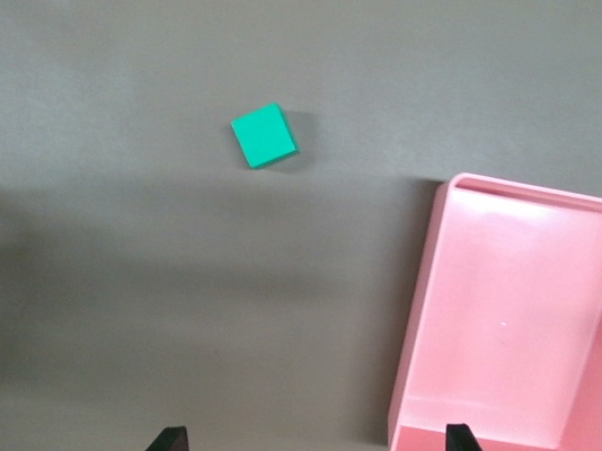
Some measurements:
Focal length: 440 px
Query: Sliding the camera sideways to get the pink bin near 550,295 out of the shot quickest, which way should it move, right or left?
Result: left
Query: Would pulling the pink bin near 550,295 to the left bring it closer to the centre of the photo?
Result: yes
